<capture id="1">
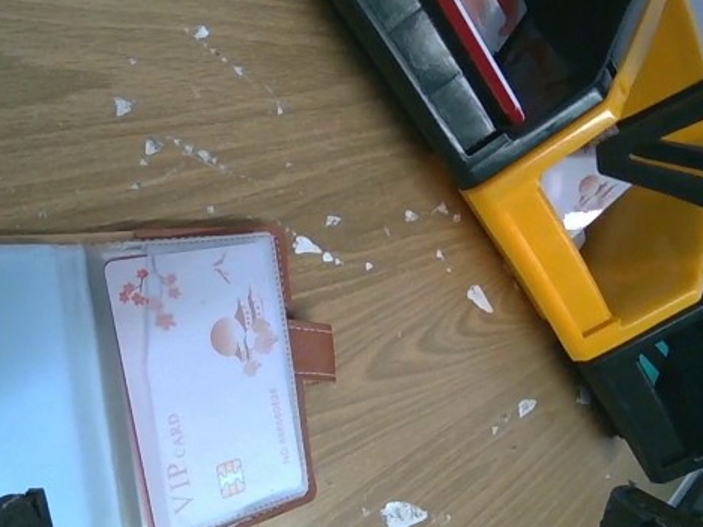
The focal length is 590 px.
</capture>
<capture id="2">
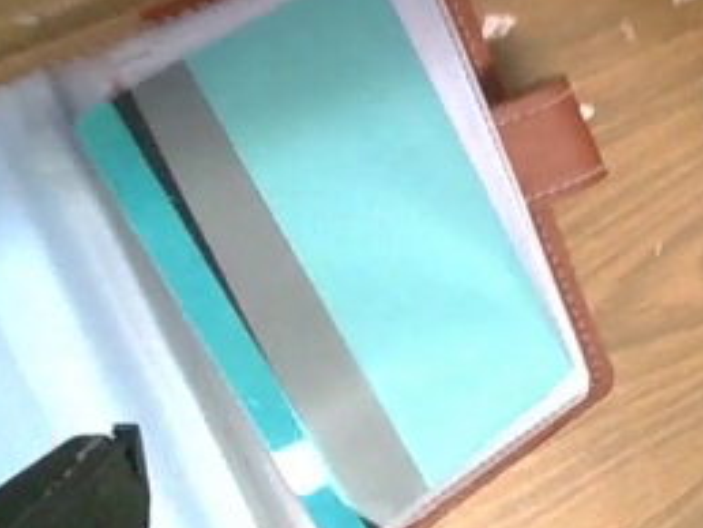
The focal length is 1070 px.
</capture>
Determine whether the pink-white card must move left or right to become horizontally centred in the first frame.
right

